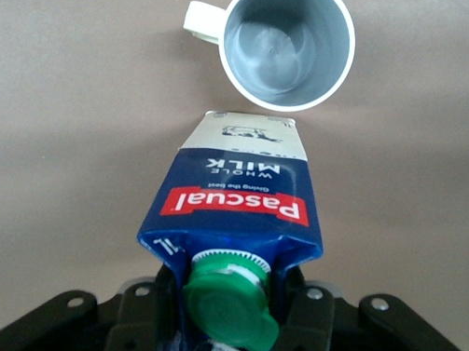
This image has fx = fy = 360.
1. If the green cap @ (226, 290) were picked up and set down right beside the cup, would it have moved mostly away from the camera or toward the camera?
away from the camera
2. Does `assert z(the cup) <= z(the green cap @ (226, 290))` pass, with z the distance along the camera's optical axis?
no
